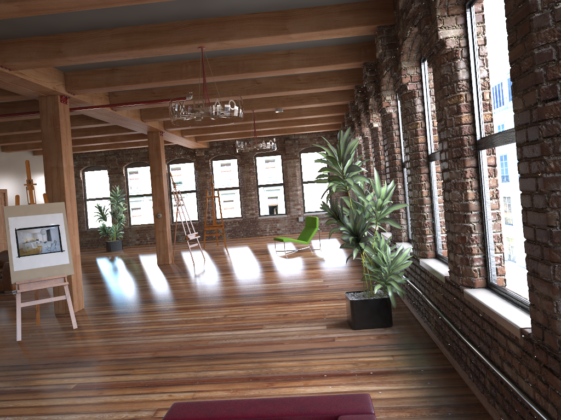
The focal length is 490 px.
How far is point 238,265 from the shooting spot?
1014 centimetres

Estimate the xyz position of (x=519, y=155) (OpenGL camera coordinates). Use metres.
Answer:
(1.15, 0.15, -2.33)

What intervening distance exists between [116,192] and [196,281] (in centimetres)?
876

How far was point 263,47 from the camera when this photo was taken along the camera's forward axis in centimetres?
640

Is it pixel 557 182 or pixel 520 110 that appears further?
pixel 520 110

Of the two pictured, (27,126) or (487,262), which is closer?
(487,262)

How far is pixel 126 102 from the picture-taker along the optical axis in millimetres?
8254

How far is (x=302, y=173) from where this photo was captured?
15993 mm

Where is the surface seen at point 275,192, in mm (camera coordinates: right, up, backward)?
(-154, -171, -16029)

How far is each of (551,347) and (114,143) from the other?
488 inches

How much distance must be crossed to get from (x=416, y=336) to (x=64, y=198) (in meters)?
5.01

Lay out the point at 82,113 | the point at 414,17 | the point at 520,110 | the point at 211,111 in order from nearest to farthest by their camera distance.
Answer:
1. the point at 520,110
2. the point at 414,17
3. the point at 211,111
4. the point at 82,113

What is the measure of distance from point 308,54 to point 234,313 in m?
3.54

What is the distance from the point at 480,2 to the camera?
322cm

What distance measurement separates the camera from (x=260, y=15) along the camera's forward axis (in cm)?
513

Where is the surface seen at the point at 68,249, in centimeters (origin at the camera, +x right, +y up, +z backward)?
(-269, -78, -615)

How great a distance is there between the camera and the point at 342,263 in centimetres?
929

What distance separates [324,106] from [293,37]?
5778 mm

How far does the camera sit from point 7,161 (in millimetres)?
13282

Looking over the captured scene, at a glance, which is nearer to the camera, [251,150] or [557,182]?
[557,182]

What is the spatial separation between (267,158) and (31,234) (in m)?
10.6

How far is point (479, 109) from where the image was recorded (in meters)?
3.38

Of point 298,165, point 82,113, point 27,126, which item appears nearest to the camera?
point 82,113
